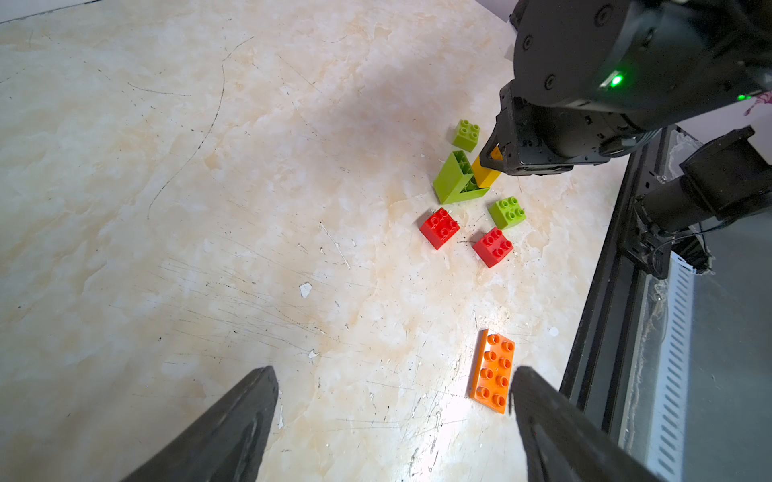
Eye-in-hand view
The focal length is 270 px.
Q1. If the arm reached for the image centre instead of the narrow lime-green brick at x=508, y=215, which way would it be off from the narrow lime-green brick at x=508, y=215, right or left?
A1. left

Q2. If a tool sits on the left side of the yellow brick at x=486, y=174 in the camera's view and pushes it sideways, will the yellow brick at x=486, y=174 move away from the gripper?
A2. yes

